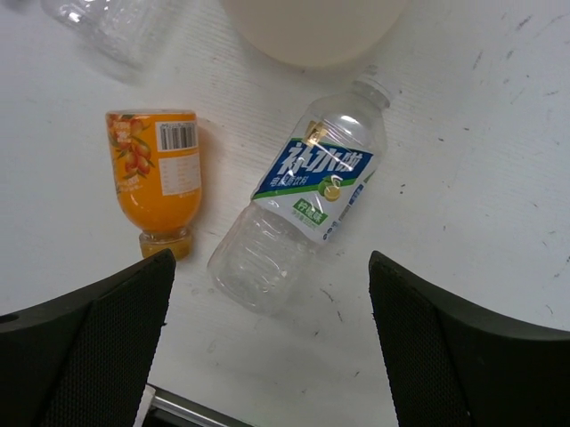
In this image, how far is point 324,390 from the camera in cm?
31.3

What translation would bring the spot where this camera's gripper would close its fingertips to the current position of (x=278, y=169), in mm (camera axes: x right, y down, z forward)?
(2, -50, 89)

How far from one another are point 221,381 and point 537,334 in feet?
1.006

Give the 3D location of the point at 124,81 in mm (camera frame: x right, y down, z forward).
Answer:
(-141, -121, 304)

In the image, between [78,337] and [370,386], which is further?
[370,386]

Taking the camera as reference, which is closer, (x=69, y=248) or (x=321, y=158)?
(x=321, y=158)

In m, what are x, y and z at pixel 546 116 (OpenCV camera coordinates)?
(0.211, -0.082, 0.279)

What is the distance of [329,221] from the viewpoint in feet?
0.785

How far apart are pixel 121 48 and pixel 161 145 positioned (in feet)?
0.430

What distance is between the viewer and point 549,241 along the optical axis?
28.7cm

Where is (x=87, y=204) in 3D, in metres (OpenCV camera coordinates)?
(-0.181, -0.013, 0.317)

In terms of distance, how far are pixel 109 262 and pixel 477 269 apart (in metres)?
0.326

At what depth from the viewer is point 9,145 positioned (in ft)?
1.042

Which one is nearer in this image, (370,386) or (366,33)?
(366,33)

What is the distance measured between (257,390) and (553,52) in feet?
1.238

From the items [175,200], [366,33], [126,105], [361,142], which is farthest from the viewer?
[126,105]

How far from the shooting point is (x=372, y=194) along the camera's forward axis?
29.5 centimetres

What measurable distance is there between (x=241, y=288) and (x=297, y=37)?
20.9 cm

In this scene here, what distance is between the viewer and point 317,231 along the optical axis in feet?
0.786

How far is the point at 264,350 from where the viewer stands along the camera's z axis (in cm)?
31.5

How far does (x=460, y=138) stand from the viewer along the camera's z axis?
28.6 centimetres

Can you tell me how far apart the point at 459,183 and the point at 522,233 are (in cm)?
6.7

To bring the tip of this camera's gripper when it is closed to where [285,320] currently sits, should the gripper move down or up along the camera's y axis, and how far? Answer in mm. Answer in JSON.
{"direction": "down", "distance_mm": 74}

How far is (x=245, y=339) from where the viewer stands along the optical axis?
315 millimetres

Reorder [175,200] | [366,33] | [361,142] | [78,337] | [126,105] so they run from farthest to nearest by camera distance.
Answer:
[126,105] → [366,33] → [175,200] → [361,142] → [78,337]

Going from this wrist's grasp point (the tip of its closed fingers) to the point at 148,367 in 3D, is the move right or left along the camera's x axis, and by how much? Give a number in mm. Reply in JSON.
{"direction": "left", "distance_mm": 42}

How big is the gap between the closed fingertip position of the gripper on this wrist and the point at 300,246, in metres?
0.104
